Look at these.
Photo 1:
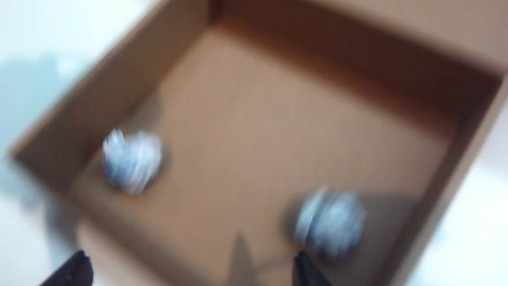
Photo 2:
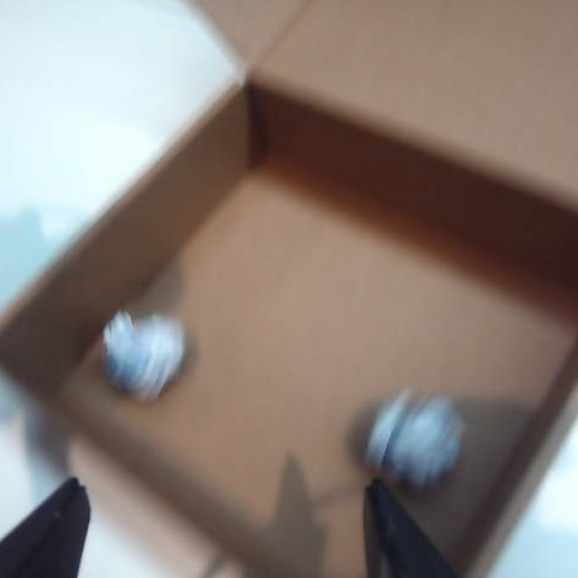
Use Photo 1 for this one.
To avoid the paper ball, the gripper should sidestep right.
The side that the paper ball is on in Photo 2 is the left.
